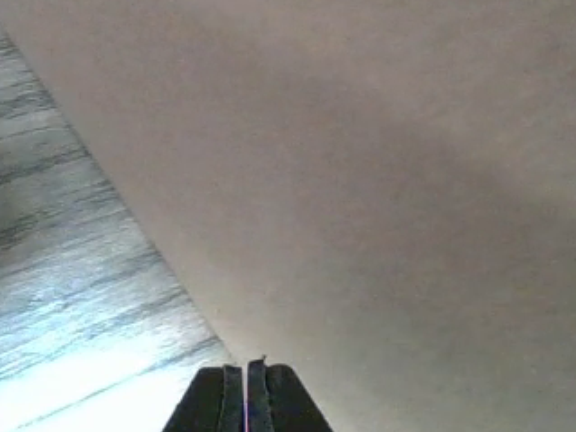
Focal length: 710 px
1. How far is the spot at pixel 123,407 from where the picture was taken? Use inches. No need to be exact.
5 inches
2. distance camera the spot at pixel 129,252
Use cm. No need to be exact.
13 centimeters
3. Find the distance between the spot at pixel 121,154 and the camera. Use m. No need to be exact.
0.12 meters
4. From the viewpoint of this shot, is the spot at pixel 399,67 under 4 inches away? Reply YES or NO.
YES
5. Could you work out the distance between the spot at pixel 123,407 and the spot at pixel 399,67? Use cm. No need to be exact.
9 centimeters
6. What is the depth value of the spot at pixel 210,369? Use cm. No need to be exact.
9 centimeters
